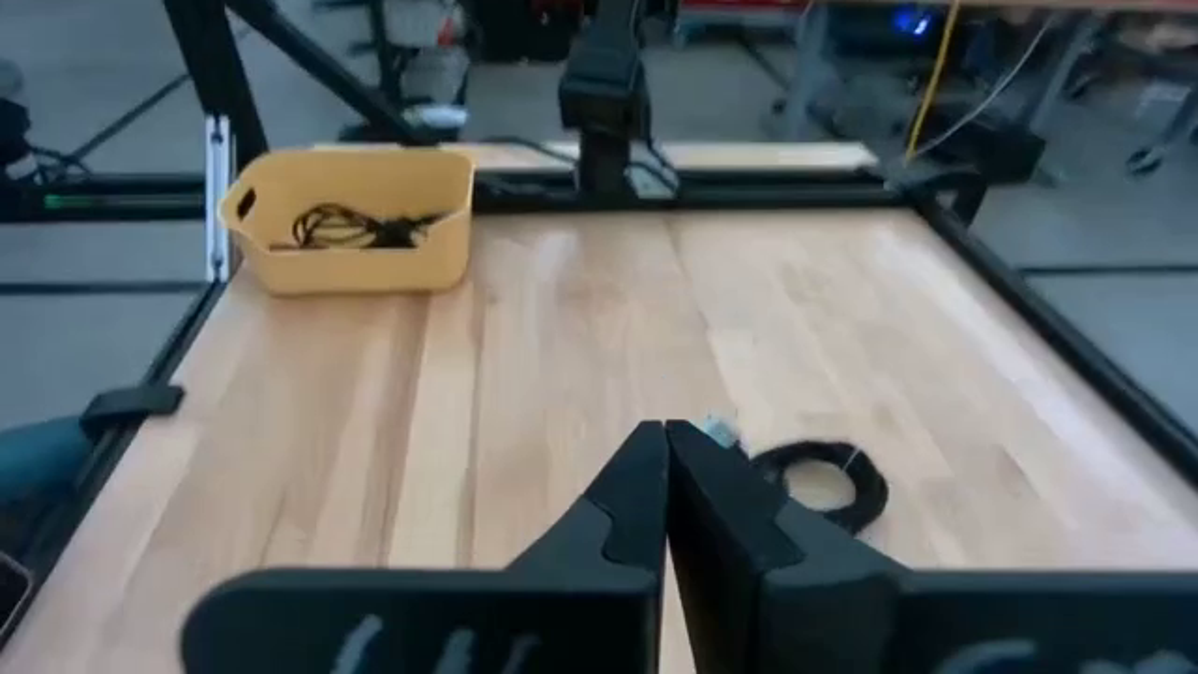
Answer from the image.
Input: Could a parallel gripper set to 31 cm close around the basket located at column 384, row 180?
Output: Yep.
Input: please estimate depth for the basket located at column 384, row 180
Output: Roughly 56.5 cm.
